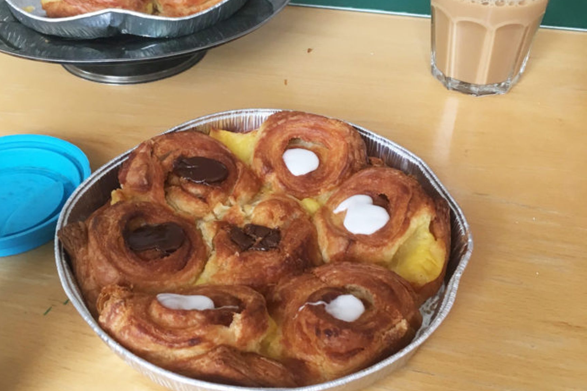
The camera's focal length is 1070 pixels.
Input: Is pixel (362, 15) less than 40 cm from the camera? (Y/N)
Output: N
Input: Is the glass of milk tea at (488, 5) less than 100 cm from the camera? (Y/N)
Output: Y
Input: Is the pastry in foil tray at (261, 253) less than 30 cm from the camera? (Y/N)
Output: N
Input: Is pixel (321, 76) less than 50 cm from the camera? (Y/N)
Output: N
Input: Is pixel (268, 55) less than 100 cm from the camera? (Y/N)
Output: Y
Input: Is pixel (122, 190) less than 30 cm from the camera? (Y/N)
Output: N
